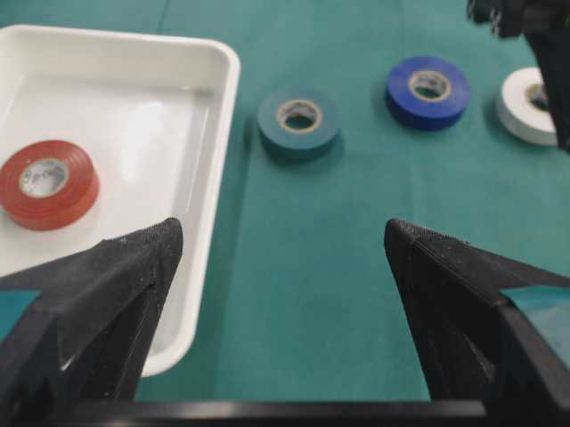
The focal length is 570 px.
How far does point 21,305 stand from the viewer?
94 mm

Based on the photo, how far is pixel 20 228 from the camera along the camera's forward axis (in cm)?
44.1

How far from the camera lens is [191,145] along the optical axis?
1.613ft

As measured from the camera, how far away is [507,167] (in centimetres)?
49.0

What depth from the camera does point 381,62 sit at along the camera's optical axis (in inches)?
21.72

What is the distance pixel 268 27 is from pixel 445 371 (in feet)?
1.641

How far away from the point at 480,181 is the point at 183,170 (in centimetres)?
25.2

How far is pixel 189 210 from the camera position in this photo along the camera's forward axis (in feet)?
1.494

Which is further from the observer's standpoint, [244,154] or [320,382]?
[244,154]

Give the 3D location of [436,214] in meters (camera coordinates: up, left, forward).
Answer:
(-0.005, -0.131, 0.462)

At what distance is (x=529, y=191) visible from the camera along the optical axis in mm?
478

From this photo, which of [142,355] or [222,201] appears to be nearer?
[142,355]

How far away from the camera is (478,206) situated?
468mm

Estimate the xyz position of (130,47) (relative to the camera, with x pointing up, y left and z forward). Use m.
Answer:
(0.144, 0.130, 0.504)

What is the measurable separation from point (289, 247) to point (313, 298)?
46 mm

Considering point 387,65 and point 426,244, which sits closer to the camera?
point 426,244

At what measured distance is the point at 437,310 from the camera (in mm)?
134

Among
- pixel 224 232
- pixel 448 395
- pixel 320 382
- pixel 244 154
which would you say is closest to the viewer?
pixel 448 395

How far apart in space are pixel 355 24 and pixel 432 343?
0.499m

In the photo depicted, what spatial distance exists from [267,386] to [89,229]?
185 mm

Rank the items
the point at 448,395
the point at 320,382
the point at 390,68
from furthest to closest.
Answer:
the point at 390,68 > the point at 320,382 > the point at 448,395

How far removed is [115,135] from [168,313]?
174 millimetres

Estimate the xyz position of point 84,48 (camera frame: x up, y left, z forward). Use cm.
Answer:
(14.5, 17.3, 50.8)
